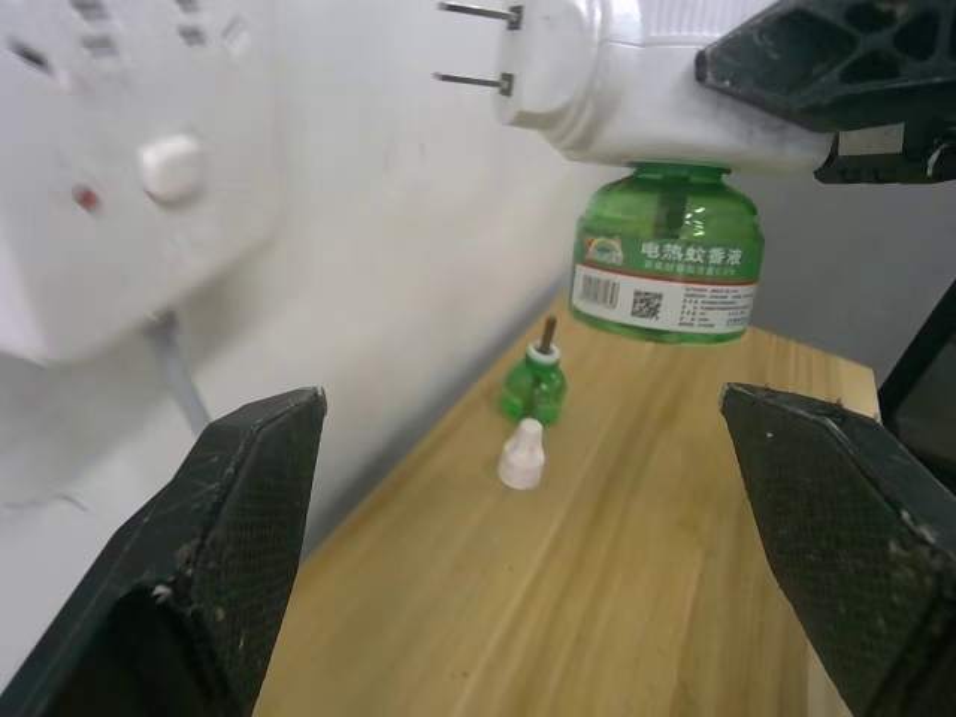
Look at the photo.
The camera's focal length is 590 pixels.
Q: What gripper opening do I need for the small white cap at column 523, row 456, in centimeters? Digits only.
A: 2.4
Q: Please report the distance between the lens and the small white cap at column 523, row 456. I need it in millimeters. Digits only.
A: 322
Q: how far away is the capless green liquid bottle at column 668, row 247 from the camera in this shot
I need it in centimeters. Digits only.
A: 13.0
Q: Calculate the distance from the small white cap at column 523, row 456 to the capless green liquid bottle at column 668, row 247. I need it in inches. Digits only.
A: 8.2
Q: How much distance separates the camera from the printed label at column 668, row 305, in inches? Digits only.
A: 5.3
